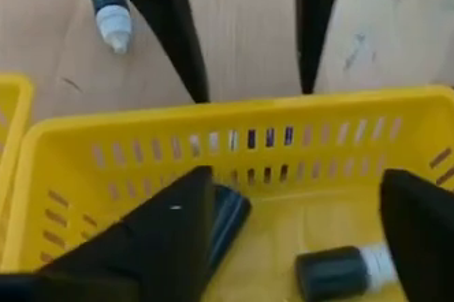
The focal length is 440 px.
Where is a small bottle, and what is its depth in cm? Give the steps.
Pixel: (346, 271)
Opposite edges: (341, 248), (350, 295)
Apparent span = √((350 − 341)² + (295 − 248)²) = 48 px
Real span ≈ 1.7 cm
Depth = focal length × real span / apparent span = 440 × 1.7 / 48 = 15.6 cm
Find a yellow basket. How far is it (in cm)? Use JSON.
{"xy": [302, 151], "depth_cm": 17.3}
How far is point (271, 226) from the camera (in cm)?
18.5
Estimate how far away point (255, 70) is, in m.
0.23
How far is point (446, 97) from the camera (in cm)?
15.7
